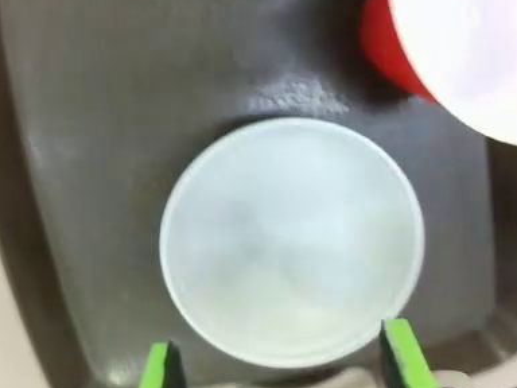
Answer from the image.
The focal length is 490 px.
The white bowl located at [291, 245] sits 26 centimeters from the camera.
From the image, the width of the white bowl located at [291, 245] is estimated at 14 centimeters.
